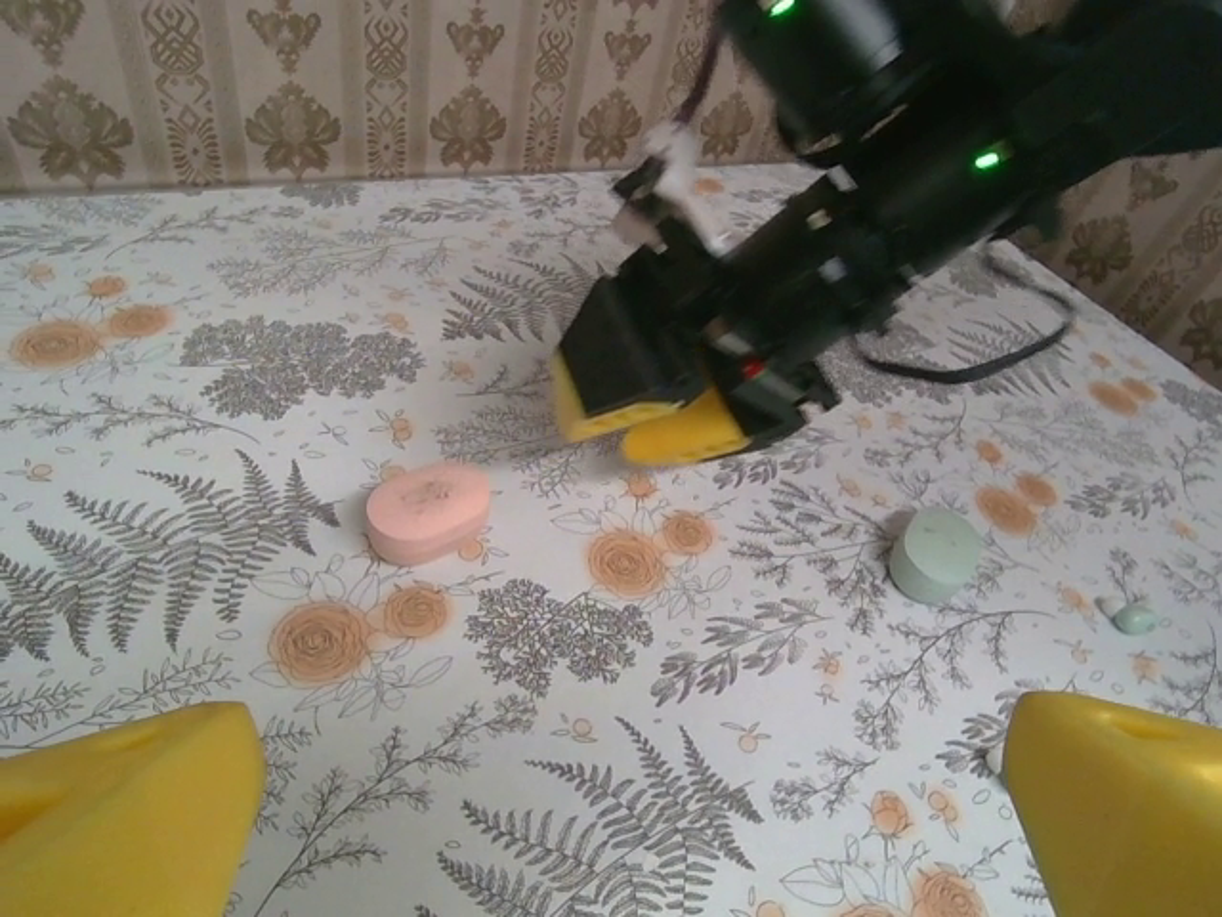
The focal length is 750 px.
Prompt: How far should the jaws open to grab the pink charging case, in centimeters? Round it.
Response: Something like 6 centimetres.

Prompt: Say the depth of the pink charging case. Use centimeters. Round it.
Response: Around 34 centimetres.

